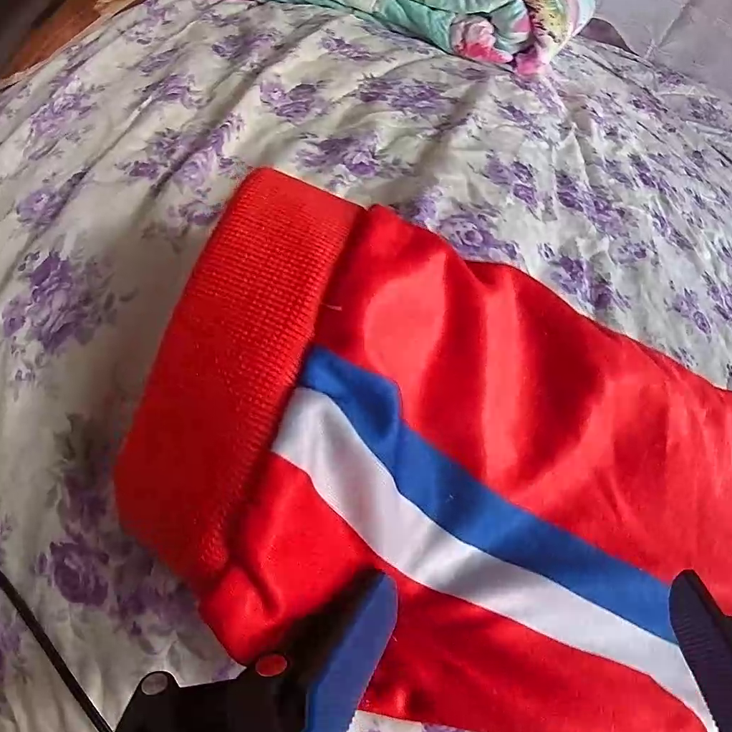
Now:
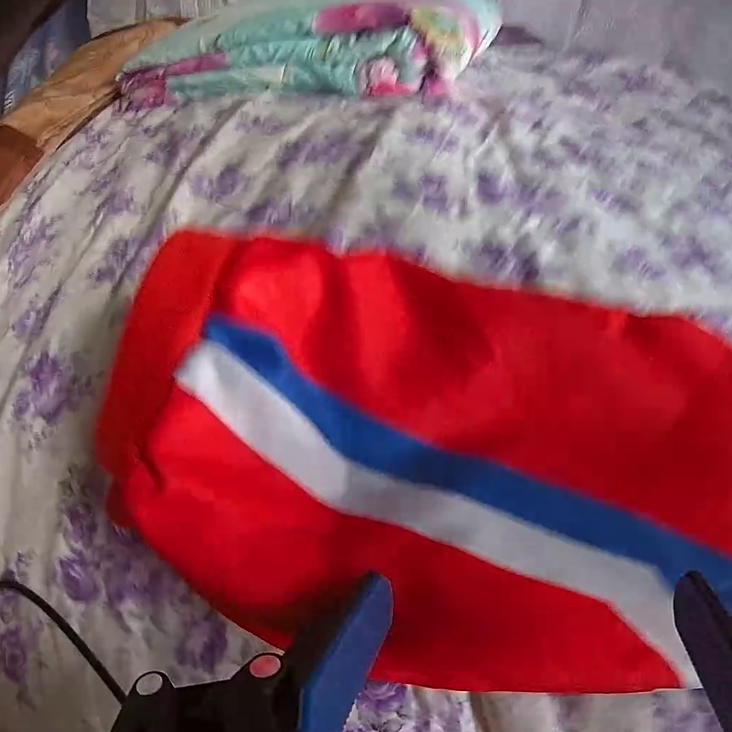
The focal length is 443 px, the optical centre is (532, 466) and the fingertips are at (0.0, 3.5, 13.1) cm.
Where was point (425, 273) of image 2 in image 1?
[548, 291]
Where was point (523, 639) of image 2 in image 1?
[573, 701]
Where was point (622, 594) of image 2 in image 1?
[660, 670]
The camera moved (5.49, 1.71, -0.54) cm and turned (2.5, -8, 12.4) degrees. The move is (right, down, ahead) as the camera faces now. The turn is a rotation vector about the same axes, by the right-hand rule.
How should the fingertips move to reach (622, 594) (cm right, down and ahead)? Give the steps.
Match in image 1: (660, 670)
Lens distortion: too large to triangulate
Estimated depth ~ 15.5 cm
Right of the camera ~ 3.3 cm
Down from the camera ~ 4.7 cm
Offset = (right, down, depth) - fingertips = (3.3, 4.7, 15.5) - (0.0, 3.5, 13.1) = (3.3, 1.2, 2.4) cm
Between the fingers? no
